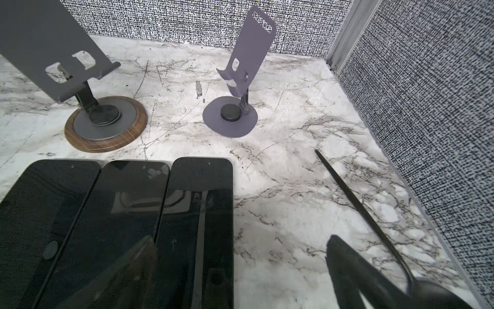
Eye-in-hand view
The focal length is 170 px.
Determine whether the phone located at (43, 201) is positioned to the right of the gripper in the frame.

No.

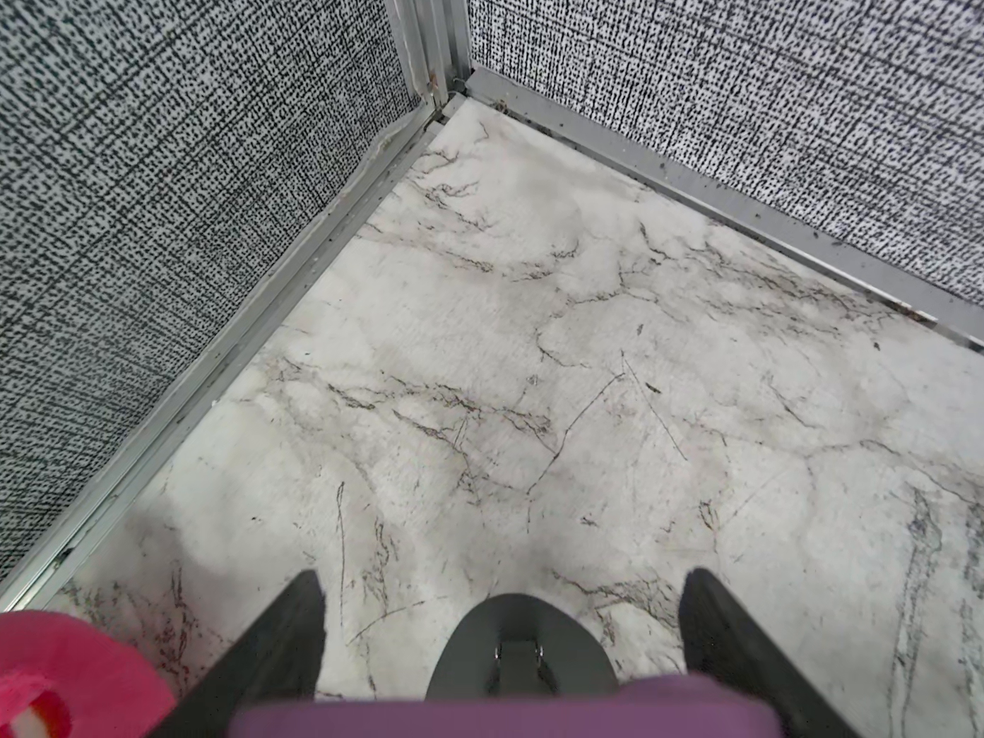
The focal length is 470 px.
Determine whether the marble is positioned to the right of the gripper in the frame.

Yes.

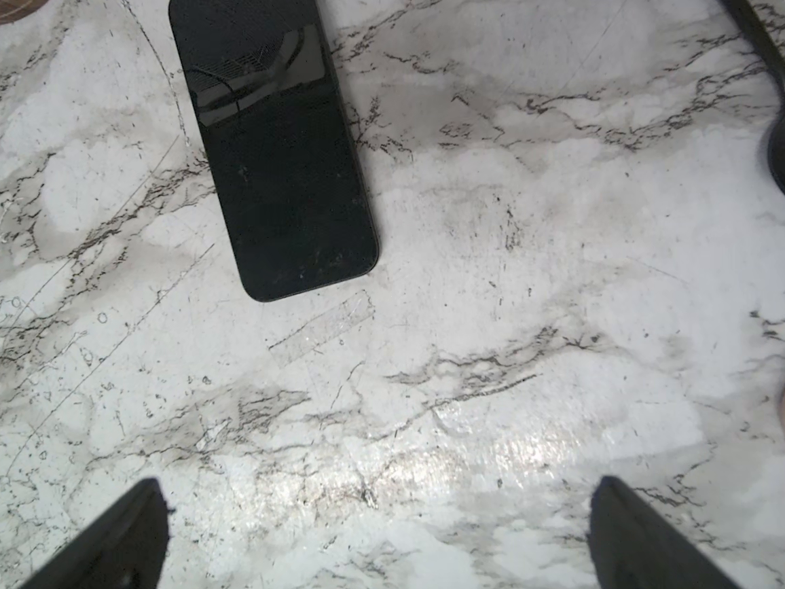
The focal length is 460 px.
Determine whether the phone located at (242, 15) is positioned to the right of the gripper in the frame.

No.

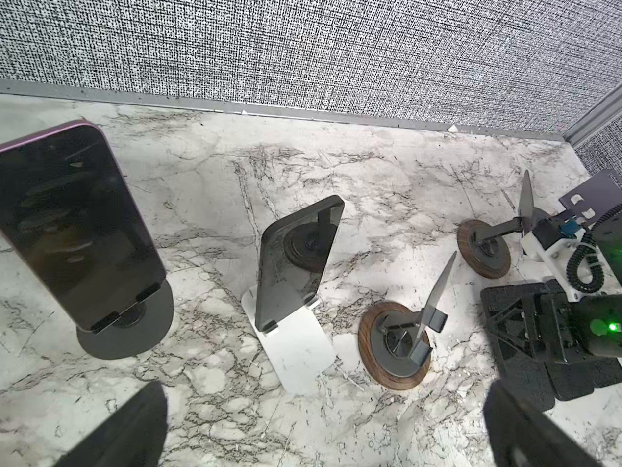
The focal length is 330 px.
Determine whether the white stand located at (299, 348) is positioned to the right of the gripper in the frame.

No.

